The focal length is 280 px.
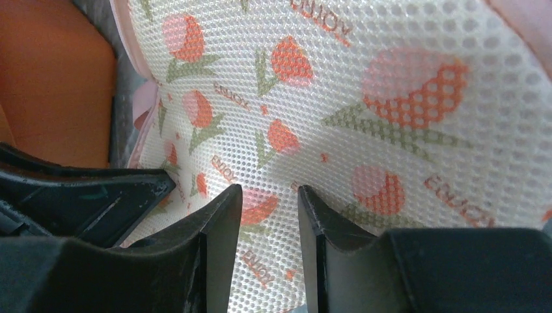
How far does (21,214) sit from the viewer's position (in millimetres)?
170

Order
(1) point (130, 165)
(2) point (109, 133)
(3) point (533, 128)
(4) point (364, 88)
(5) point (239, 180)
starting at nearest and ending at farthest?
(3) point (533, 128) < (4) point (364, 88) < (5) point (239, 180) < (1) point (130, 165) < (2) point (109, 133)

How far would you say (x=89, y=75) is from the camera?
0.276 m

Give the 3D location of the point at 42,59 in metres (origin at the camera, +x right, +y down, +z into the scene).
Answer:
(-0.201, -0.081, 0.235)

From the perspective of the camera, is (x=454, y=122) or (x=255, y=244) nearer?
(x=454, y=122)

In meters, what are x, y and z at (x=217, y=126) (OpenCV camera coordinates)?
(-0.036, -0.016, 0.162)

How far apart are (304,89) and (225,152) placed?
0.070 meters

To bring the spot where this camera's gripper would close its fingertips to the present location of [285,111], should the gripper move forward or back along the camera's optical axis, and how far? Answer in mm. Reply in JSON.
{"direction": "back", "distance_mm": 23}

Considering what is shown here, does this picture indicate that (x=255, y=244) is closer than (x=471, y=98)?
No

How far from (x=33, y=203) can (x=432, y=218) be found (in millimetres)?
226

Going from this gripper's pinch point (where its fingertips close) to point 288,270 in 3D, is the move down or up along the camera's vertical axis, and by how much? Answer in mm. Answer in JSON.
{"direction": "down", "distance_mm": 41}

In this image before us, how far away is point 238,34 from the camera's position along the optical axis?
126mm

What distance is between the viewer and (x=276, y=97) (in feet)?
0.416

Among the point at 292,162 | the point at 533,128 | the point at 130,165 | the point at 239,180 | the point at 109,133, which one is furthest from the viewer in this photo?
the point at 109,133

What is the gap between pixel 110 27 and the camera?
0.295 metres

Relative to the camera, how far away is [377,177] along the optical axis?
0.107 m

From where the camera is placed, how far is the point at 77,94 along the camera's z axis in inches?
10.79

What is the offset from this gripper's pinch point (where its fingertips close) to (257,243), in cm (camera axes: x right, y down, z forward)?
(-0.7, 2.9, 0.5)

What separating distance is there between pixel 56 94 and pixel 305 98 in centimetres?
25.9

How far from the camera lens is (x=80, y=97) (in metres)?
0.278

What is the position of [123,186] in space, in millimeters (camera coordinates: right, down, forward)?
(-118, 23, 210)

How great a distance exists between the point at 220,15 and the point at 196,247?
0.343ft

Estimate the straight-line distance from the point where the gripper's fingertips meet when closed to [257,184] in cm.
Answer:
0.9

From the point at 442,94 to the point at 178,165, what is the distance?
0.185 metres

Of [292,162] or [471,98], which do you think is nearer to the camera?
[471,98]

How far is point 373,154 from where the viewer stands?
0.344 feet

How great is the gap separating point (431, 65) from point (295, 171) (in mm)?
73
